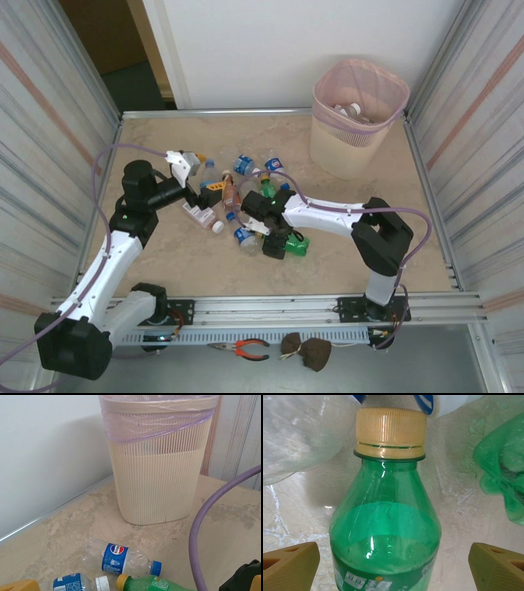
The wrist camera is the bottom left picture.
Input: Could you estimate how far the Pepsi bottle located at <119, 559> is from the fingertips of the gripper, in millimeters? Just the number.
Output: 317
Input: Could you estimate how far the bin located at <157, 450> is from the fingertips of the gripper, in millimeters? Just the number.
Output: 370
